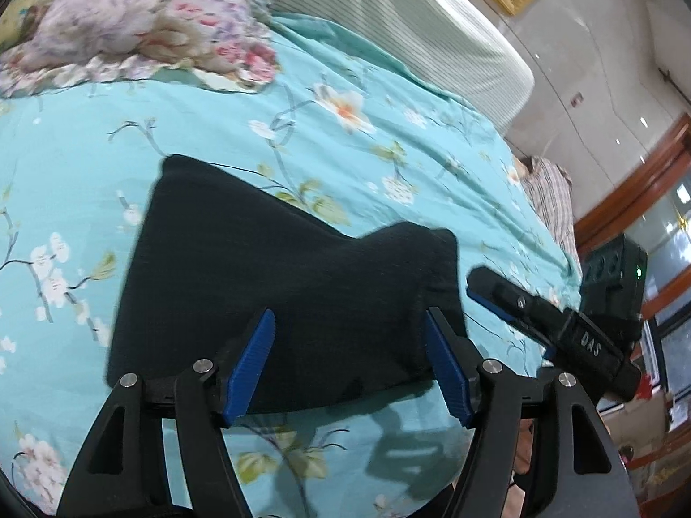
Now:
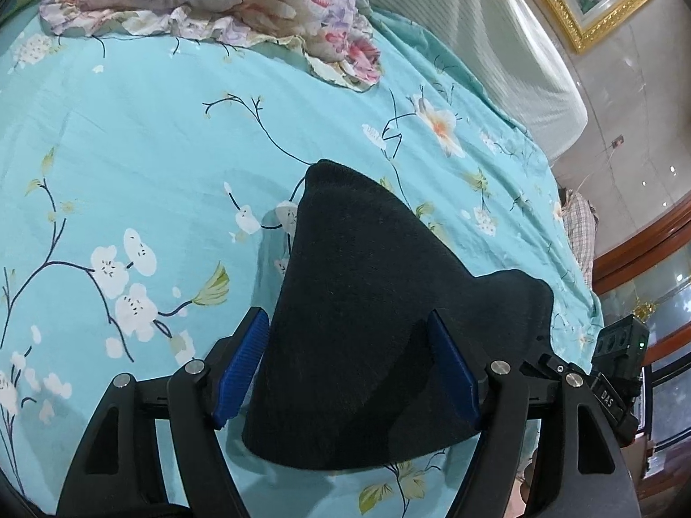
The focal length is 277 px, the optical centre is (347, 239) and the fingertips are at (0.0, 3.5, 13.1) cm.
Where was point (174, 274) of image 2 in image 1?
[79, 260]
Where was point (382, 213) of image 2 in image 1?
[218, 189]
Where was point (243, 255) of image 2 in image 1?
[125, 241]
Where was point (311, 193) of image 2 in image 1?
[158, 180]
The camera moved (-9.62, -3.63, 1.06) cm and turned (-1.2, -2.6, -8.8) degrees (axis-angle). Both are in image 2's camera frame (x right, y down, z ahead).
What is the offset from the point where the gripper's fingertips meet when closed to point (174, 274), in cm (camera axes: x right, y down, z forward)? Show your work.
Same point in image 1: (79, 260)
Lens distortion: too large to triangulate
Estimated depth: about 12.6 cm
Right of the camera: about -9.2 cm
Down from the camera: about 1.9 cm
From the fingertips = (right, down, depth) - fingertips = (-9.2, 1.9, 12.6) - (0.0, 3.5, 13.1) = (-9.2, -1.6, -0.5) cm
Would the fingertips close on that exact spot? no
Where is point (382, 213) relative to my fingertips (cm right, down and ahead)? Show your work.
Same point in image 1: (218, 189)
Lens distortion: too large to triangulate
Estimated depth: about 15.1 cm
Right of the camera = (x - centre x) * depth / focal length = (382 - 347) * 15.1 / 277 = 1.9 cm
Down from the camera = (y - centre y) * depth / focal length = (213 - 239) * 15.1 / 277 = -1.4 cm
From the fingertips = (right, down, depth) - fingertips = (1.9, -1.4, 15.1) - (0.0, 3.5, 13.1) = (1.9, -4.9, 2.0) cm
Would the fingertips close on that exact spot? no
